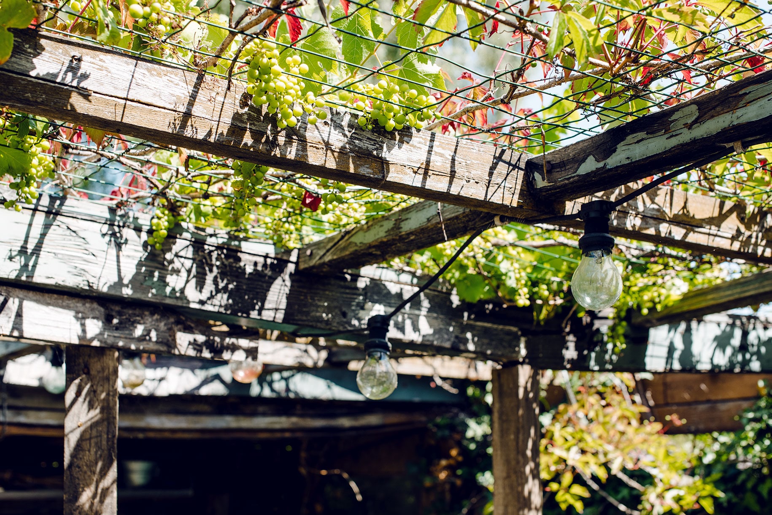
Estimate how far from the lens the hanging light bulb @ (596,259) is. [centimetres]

124.3 centimetres from the camera.

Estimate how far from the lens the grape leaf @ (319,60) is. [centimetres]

115.5 centimetres from the camera.

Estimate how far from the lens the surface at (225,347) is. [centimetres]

168.8 centimetres from the camera.

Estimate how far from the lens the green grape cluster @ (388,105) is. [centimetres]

114.5 centimetres from the camera.

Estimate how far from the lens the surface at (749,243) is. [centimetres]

153.0 centimetres from the camera.

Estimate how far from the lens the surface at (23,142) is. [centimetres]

121.8 centimetres from the camera.

